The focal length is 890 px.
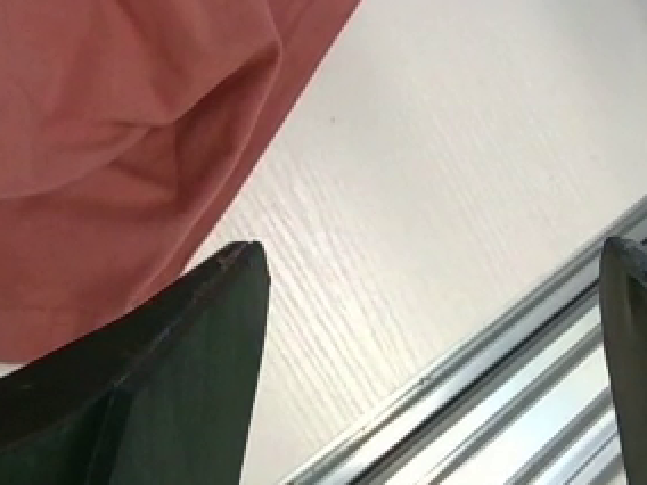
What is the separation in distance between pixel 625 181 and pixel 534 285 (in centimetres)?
9.4

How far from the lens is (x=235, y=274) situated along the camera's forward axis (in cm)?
12.7

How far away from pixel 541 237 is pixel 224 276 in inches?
14.71

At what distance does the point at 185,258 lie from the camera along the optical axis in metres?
0.386

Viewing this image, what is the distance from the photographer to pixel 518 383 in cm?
45.5

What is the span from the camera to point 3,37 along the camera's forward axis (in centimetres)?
30.2

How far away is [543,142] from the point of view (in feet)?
1.587

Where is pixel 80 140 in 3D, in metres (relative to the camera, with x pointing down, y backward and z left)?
(-0.039, -0.341, 0.090)

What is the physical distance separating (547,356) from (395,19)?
0.635 ft

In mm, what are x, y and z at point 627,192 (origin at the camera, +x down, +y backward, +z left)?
(-29, -504, -177)

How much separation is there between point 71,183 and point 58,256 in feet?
0.094

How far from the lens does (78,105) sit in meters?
0.340

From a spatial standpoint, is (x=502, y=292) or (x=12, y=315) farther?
(x=502, y=292)

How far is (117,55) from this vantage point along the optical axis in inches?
13.69

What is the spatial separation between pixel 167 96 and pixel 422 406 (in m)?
0.189

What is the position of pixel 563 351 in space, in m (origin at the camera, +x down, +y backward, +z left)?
(0.058, -0.469, -0.127)

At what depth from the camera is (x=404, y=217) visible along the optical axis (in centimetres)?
44.2

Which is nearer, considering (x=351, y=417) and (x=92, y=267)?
(x=92, y=267)

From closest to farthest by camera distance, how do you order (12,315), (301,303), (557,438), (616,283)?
(616,283), (12,315), (301,303), (557,438)

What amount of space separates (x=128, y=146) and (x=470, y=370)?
0.659 feet

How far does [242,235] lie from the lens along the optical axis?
16.06 inches

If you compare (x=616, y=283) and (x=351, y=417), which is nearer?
(x=616, y=283)

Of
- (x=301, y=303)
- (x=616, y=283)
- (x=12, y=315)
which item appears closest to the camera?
(x=616, y=283)
